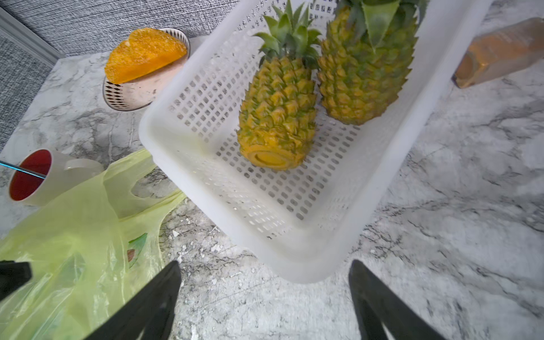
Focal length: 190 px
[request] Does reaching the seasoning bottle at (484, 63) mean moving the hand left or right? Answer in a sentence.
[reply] To line up with the seasoning bottle at (484, 63), the gripper must shift right.
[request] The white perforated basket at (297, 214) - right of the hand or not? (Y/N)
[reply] Y
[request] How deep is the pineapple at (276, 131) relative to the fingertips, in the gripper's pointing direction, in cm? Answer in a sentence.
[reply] The axial distance from the jaws to the pineapple at (276, 131) is 12.8 cm.
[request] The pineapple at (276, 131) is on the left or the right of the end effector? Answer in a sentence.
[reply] Relative to the gripper, the pineapple at (276, 131) is on the right.
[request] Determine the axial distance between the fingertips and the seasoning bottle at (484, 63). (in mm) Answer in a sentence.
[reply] The forward distance from the fingertips along the tool axis to the seasoning bottle at (484, 63) is 194 mm.
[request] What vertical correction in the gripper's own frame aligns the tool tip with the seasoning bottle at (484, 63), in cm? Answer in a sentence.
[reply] In the end effector's frame, the vertical correction needed to align with the seasoning bottle at (484, 63) is 8.8 cm up.
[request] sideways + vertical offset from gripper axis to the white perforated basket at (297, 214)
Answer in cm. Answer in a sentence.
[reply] The sideways and vertical offset from the gripper's axis to the white perforated basket at (297, 214) is 4.2 cm to the right and 8.2 cm down.
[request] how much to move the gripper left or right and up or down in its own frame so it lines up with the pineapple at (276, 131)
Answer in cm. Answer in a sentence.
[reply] The in-plane displacement from the gripper axis to the pineapple at (276, 131) amounts to 1.0 cm to the right and 2.9 cm up.
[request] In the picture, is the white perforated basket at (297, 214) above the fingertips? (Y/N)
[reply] Y.
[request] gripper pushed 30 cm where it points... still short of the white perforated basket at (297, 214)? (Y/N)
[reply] N
